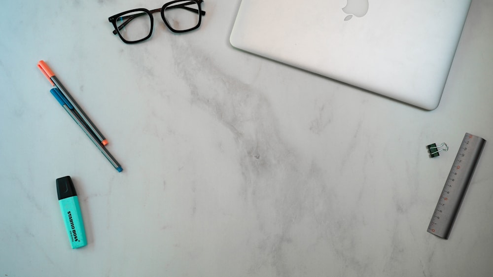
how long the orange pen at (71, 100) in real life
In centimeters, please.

15.8 centimeters.

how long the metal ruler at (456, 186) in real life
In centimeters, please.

16.4 centimeters.

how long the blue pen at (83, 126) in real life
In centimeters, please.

15.9 centimeters.

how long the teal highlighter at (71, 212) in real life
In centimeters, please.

10.4 centimeters.

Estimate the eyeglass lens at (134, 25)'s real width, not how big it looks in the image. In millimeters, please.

50 millimeters.

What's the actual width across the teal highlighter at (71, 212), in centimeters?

2.7 centimeters.

